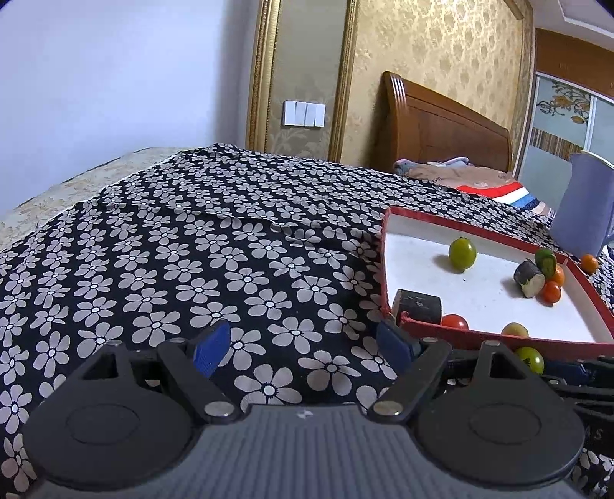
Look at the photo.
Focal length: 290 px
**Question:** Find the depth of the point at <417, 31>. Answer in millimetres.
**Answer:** It's 1056 millimetres away.

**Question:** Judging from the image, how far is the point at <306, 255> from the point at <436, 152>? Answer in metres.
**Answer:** Roughly 1.390 metres in a straight line.

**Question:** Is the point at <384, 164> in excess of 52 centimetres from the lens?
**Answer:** Yep

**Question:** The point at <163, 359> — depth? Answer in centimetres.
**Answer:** Roughly 8.3 centimetres.

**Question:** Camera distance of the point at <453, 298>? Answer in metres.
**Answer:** The point at <453, 298> sits about 0.251 metres away.

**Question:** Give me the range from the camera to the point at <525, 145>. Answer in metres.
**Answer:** About 2.437 metres.

